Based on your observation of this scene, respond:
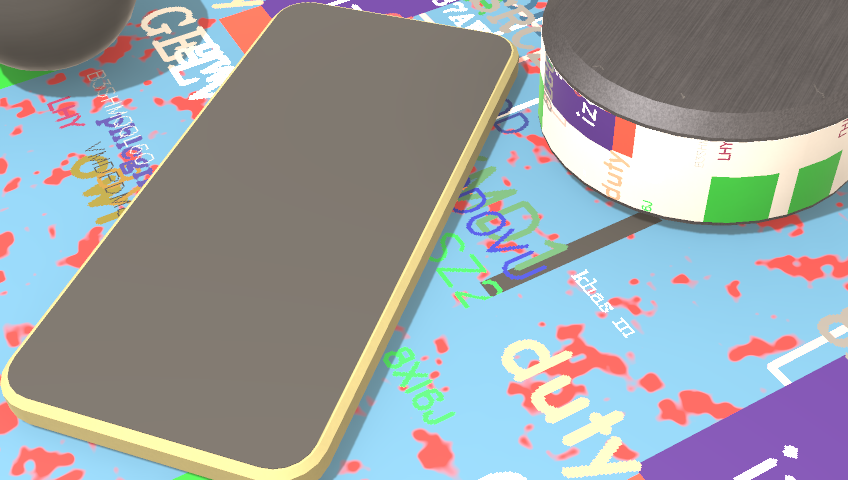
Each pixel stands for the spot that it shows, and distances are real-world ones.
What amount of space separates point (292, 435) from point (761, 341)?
0.10m

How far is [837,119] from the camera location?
25.0 centimetres

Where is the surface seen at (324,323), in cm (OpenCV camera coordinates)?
(-2.2, 1.8, 24.4)

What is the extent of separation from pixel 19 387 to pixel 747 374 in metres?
0.15

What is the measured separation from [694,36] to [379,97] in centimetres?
8.4

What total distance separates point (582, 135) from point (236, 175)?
0.09 metres

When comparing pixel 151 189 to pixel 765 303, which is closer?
pixel 765 303

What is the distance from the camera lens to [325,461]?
223mm

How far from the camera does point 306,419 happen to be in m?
0.23

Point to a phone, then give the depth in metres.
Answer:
(270, 249), 0.260 metres

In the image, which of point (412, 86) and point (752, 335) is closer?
point (752, 335)

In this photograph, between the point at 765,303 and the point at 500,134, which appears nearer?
the point at 765,303

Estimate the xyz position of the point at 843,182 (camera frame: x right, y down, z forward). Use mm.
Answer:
(103, -14, 272)

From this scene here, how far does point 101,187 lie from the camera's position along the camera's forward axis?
11.42 inches

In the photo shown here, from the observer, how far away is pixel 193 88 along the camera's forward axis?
1.044 ft

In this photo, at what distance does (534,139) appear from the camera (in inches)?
11.68

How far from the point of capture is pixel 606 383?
0.24 metres

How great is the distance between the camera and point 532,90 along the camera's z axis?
311 millimetres
